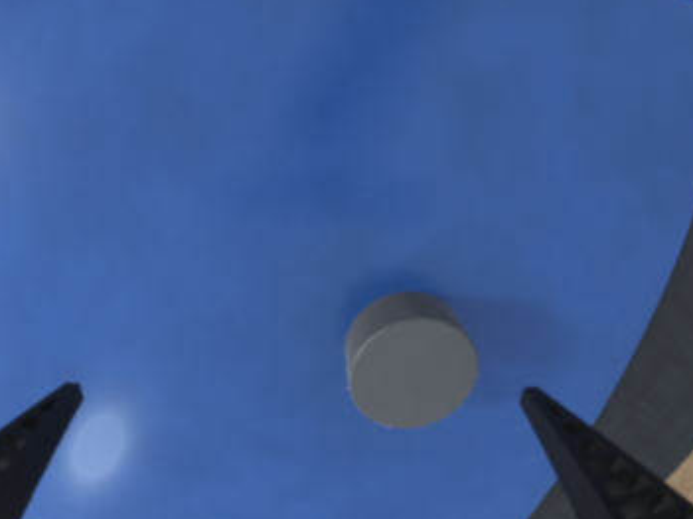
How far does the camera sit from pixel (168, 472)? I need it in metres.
About 0.227 m
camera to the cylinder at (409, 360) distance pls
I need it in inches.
About 7.0 in
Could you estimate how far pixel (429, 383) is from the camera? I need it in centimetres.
About 18.3 cm
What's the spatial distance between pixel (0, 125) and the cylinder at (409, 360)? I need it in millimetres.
About 206 mm
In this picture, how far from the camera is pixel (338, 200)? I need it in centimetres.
About 18.4 cm
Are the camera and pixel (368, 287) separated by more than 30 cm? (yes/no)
No
